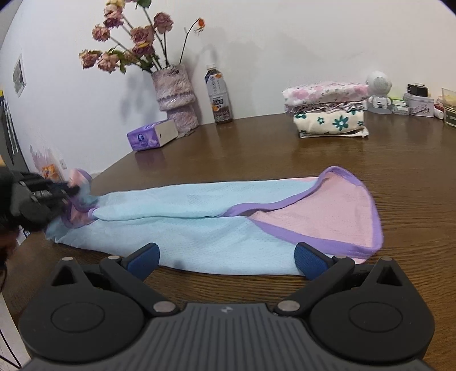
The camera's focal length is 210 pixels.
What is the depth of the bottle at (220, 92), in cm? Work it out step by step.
Physical span ≈ 6.6 cm
Edge pixels: (208, 96), (228, 91)
Span in pixels = √((228 − 208)² + (96 − 91)²) = 21 px
Distance = focal length × physical span ÷ span in pixels = 210 × 6.6 ÷ 21 = 66.0 cm
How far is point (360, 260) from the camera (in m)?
0.138
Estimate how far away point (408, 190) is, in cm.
19.3
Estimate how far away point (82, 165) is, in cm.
122.8
